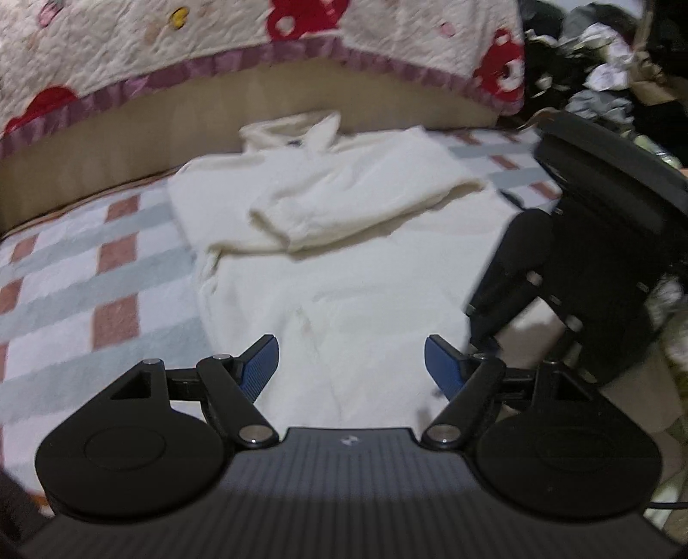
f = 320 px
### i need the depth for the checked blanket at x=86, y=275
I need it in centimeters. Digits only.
34.8

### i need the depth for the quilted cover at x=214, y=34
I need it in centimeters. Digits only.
40.8

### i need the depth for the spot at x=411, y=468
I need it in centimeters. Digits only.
5.1

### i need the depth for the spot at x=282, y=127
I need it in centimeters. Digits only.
59.6

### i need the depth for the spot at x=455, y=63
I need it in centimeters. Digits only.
62.7

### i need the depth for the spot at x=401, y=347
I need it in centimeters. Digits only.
28.5

